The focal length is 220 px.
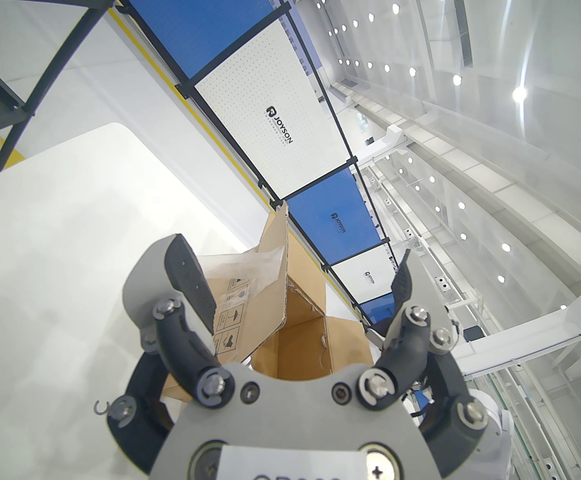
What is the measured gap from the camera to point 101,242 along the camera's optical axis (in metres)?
0.331

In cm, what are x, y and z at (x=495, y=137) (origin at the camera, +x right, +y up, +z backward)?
(415.6, 214.4, -421.4)

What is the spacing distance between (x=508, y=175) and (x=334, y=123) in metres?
4.566

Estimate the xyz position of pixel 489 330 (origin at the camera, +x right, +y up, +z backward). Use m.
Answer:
(4.851, -2.270, -5.153)

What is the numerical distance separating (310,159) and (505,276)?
19.558ft

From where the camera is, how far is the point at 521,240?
13.604 feet

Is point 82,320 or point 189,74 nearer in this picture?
point 82,320

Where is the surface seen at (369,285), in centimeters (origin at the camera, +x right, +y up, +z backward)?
(134.8, -82.8, -398.6)

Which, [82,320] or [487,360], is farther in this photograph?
[487,360]

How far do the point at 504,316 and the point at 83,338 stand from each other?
7535 mm

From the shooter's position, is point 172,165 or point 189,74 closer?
point 172,165

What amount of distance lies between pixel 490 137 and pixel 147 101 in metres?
6.044

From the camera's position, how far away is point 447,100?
16.165 feet

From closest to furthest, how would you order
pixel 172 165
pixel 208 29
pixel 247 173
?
pixel 172 165 → pixel 208 29 → pixel 247 173

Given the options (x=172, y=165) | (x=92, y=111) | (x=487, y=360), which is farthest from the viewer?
(x=487, y=360)

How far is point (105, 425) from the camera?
0.240 metres

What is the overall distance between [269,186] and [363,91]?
6.458 metres

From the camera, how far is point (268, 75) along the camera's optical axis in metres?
1.959

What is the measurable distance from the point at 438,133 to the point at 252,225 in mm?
6069

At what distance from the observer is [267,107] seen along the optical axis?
2.139m

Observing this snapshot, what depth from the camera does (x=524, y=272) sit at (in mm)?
4354

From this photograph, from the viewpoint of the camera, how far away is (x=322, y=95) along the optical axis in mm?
2103

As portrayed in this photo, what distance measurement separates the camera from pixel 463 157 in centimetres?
509.9
